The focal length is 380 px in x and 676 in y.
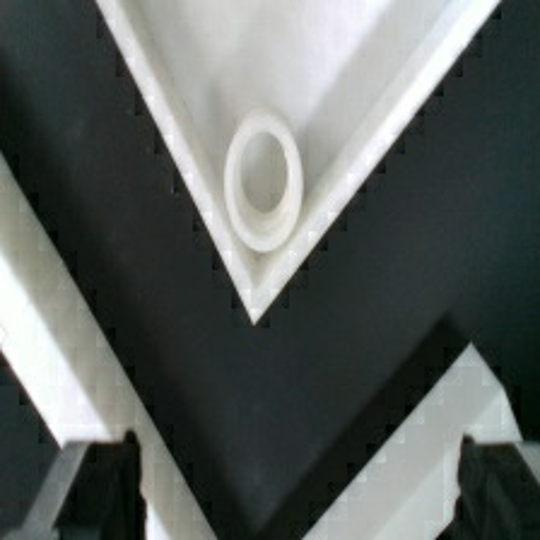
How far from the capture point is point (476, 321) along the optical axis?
0.22 m

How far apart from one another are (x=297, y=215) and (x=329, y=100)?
3.9cm

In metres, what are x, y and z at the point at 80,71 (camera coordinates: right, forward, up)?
(-0.095, 0.189, 0.054)

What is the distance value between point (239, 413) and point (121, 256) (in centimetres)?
8.3

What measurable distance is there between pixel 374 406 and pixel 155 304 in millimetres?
132

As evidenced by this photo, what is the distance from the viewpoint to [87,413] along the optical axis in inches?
7.78

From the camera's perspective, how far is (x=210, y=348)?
0.22 meters

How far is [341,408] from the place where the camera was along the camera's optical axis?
0.743 feet

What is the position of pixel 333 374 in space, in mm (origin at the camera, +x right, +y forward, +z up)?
(35, 223, -36)

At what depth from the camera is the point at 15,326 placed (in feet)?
0.61

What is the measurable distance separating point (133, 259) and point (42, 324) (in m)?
0.05

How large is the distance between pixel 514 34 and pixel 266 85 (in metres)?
0.13

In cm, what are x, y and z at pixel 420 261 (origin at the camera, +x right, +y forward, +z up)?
(8.3, 21.5, 0.1)

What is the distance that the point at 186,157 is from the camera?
0.603 feet

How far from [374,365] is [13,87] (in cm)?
20.9

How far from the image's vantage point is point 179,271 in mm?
208

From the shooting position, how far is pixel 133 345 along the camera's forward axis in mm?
214

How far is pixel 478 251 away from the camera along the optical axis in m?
0.22
